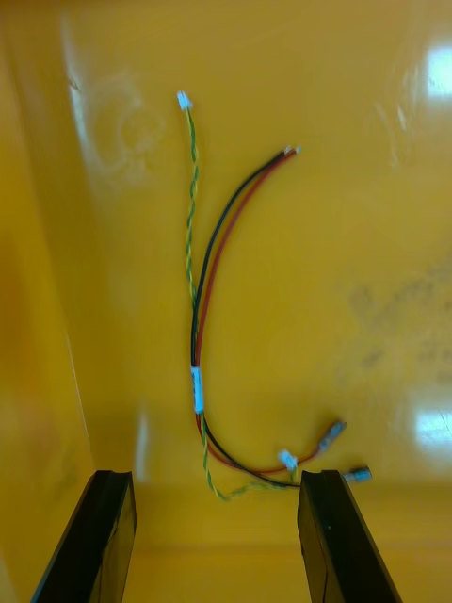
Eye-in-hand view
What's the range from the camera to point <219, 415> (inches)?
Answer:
7.0 in
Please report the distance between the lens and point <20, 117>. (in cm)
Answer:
14.2 cm
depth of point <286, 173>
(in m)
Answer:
0.144 m
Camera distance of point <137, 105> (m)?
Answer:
0.139 m
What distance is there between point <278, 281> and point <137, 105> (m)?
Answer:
0.088 m
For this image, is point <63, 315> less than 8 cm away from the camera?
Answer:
nope
